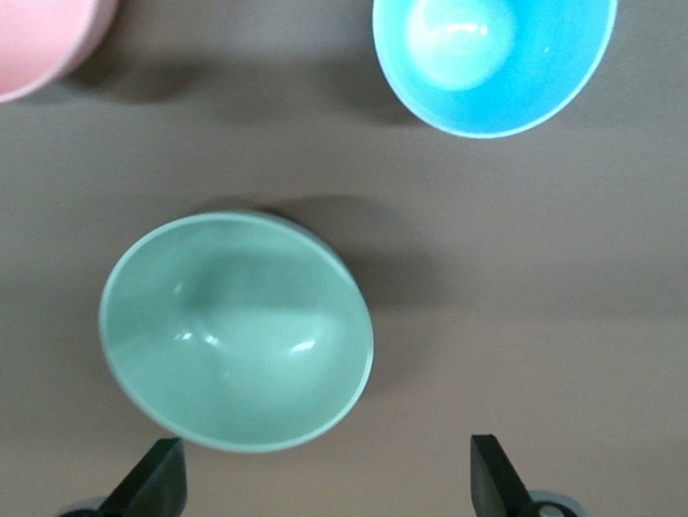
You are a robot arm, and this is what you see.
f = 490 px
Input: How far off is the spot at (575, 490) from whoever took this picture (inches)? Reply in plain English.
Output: In camera coordinates, the spot at (575, 490) has a depth of 13.2 inches.
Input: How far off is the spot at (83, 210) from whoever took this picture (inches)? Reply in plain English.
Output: In camera coordinates, the spot at (83, 210) has a depth of 11.4 inches.
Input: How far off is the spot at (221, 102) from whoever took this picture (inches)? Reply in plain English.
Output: In camera coordinates, the spot at (221, 102) has a depth of 10.2 inches.
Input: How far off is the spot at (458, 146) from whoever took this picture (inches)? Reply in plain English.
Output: In camera coordinates, the spot at (458, 146) has a depth of 10.1 inches.
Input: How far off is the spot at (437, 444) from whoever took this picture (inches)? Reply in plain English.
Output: In camera coordinates, the spot at (437, 444) has a depth of 13.0 inches.
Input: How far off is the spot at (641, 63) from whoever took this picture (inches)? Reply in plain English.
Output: In camera coordinates, the spot at (641, 63) has a depth of 9.2 inches.
